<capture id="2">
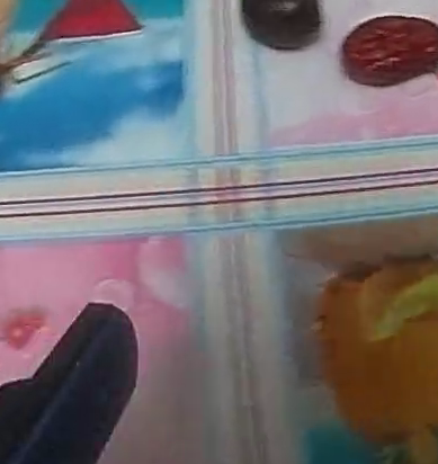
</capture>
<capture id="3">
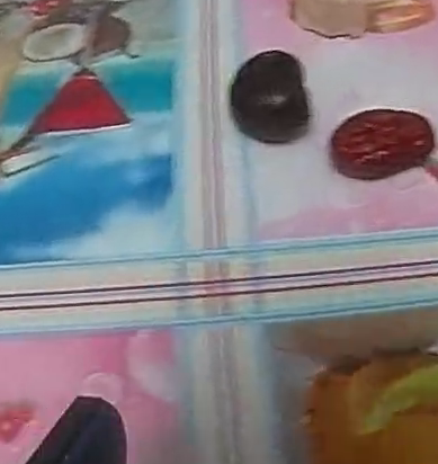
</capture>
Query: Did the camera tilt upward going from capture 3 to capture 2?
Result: No
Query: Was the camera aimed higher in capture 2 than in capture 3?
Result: No
